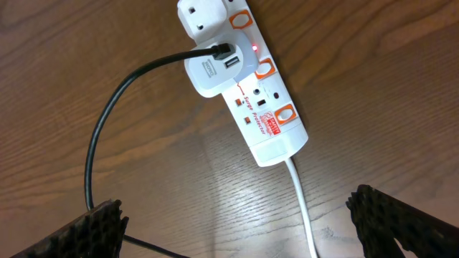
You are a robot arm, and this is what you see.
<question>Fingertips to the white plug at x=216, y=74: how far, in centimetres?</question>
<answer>15.2 cm in a straight line.</answer>
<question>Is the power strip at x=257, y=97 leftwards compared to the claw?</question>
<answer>no</answer>
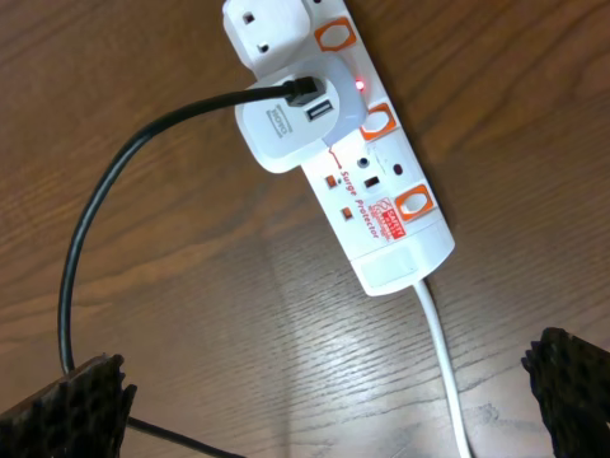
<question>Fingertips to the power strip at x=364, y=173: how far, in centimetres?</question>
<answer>17.2 cm in a straight line.</answer>
